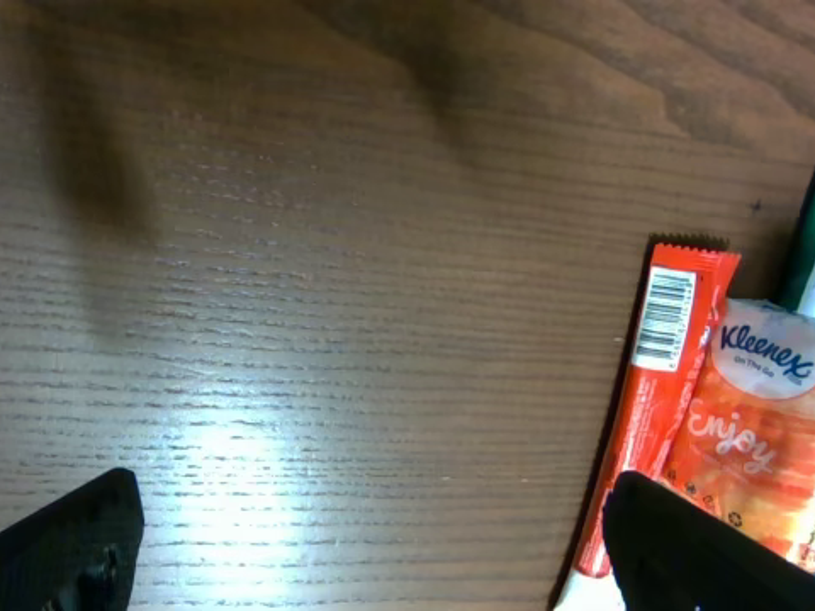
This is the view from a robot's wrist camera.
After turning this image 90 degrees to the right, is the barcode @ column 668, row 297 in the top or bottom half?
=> Bottom.
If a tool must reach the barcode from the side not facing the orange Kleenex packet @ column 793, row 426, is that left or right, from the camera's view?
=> Left.
